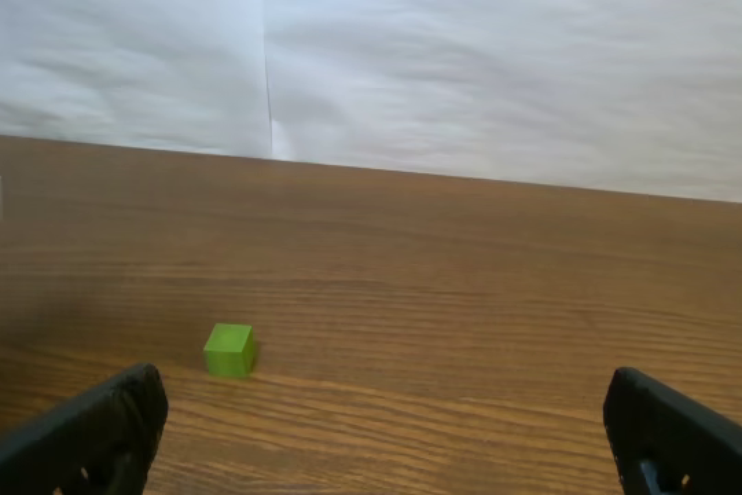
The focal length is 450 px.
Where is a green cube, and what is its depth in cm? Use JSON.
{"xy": [230, 348], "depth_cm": 30.8}
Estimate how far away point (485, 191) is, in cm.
60.1
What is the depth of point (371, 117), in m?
0.610
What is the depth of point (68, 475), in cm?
7.0
